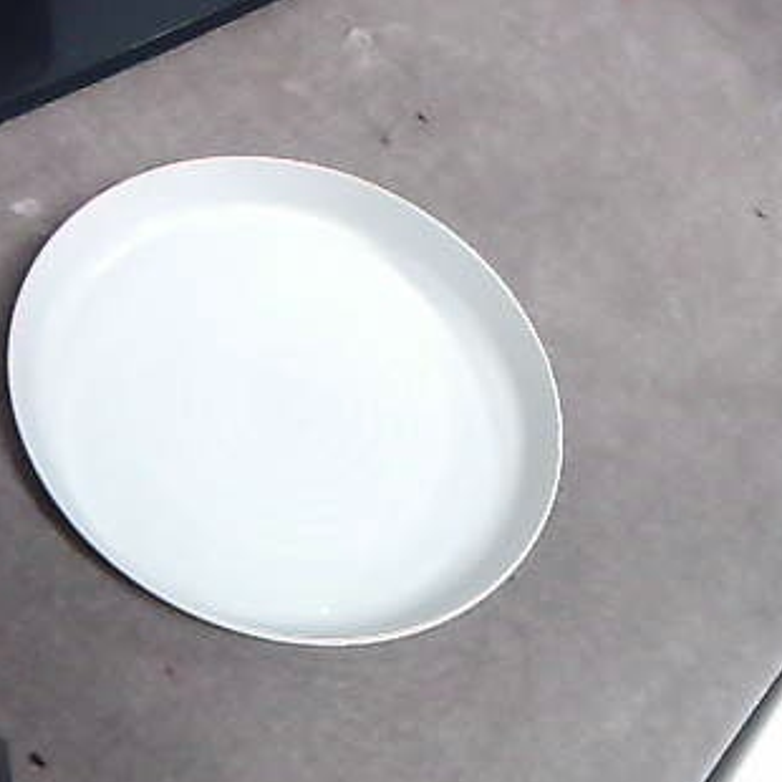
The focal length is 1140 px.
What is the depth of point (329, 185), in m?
0.431
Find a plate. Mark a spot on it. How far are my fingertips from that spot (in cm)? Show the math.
Where the fingertips would meet: pixel (447, 755), depth: about 12.3 cm
Plate: pixel (286, 397), depth: about 39.4 cm
Ahead = object depth - fingertip depth = 39.4 - 12.3 = 27.1 cm
Right of the fingertips: about -5.3 cm
Down from the fingertips: about -5.8 cm
Straight-line distance = sqrt(ahead^2 + right^2 + down^2) = sqrt(27.1^2 + (-5.3)^2 + (-5.8)^2) = 28.2 cm
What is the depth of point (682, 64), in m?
0.567
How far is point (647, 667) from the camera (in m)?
0.400
